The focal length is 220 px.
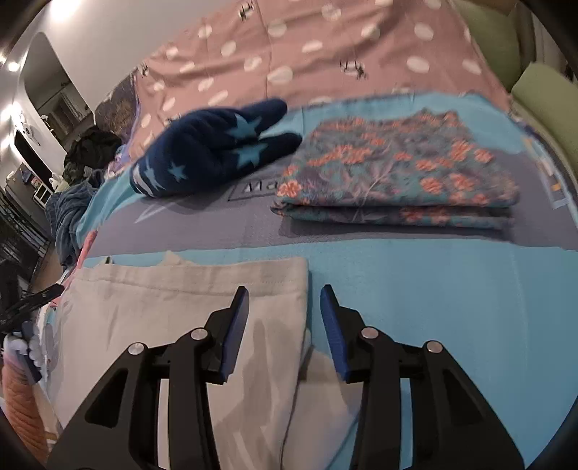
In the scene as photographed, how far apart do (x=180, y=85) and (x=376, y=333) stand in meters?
1.025

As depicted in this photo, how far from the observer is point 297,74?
482mm

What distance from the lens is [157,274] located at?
0.192 metres

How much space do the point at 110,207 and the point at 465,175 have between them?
0.822 m

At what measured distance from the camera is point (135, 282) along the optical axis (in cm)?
19.5

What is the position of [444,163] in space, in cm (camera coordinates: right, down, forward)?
(13.4, -6.0, 14.6)

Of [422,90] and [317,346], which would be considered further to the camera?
[422,90]

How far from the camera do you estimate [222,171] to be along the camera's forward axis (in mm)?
244

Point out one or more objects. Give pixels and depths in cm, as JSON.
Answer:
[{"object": "folded floral garment", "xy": [397, 174], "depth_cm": 14.8}]

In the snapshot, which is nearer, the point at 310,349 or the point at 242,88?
the point at 310,349

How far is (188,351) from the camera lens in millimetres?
65

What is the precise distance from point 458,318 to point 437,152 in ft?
0.476

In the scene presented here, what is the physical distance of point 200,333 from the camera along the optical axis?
2.97 inches

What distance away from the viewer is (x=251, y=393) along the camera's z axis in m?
0.107

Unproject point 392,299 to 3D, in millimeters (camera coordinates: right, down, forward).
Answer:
(67, 40, 123)

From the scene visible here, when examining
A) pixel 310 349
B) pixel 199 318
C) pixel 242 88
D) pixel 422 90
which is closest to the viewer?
pixel 310 349

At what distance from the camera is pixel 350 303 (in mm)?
130

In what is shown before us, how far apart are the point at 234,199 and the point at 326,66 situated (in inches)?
20.24
